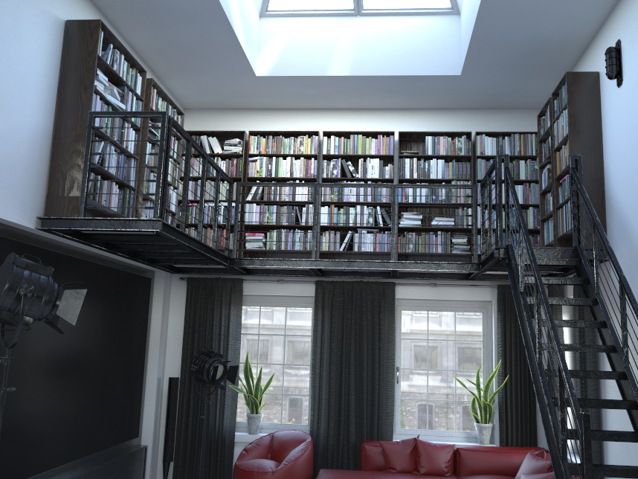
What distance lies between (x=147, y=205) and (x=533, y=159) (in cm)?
440

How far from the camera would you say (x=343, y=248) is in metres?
7.65

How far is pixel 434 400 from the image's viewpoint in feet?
25.0

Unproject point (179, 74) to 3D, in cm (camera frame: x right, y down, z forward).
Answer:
(-154, -183, 725)

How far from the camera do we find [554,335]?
4023mm

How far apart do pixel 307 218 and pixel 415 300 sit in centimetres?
161

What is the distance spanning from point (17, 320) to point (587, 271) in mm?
4099

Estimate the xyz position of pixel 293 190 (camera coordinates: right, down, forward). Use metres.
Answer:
(-0.30, -0.59, 7.79)

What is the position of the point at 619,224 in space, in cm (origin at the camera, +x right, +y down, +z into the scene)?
(245, -12, 532)

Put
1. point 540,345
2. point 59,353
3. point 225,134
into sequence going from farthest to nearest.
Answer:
1. point 225,134
2. point 59,353
3. point 540,345

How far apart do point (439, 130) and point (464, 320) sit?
2.30m

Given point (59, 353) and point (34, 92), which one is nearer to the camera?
point (34, 92)

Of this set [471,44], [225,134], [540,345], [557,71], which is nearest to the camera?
[540,345]

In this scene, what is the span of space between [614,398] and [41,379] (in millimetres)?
4644

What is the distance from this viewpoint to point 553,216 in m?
6.33

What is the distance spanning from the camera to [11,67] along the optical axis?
4.56 meters

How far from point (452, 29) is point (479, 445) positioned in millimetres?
4576

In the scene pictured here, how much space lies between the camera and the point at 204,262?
7.08 meters

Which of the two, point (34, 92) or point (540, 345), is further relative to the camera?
point (34, 92)

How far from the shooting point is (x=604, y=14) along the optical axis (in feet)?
18.4

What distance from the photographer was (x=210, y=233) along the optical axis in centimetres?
781

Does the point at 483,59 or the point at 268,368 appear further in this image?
the point at 268,368

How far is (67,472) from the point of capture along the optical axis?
578 cm
